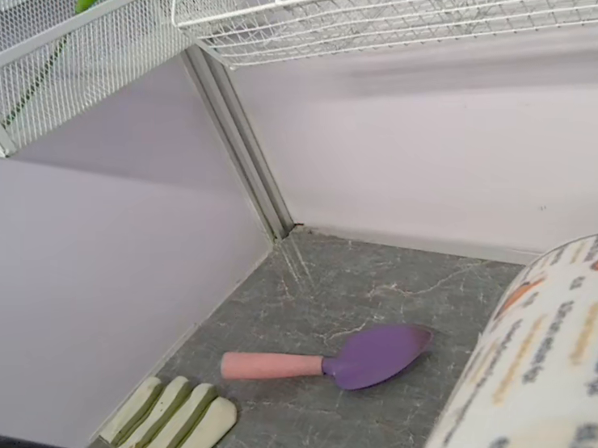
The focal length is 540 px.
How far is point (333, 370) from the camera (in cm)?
52.8
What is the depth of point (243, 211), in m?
0.762
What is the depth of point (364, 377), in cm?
50.8
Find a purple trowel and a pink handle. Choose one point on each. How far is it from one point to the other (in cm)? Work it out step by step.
Purple trowel: at (380, 351), depth ≈ 52.7 cm
Pink handle: at (240, 365), depth ≈ 53.6 cm
Gap in the image plane ≈ 13.8 cm
Depth gap = 53.6 - 52.7 = 0.9 cm
Straight-line distance = √(gap in the image plane² + depth gap²) = √(13.8² + 0.9²) = 13.8 cm
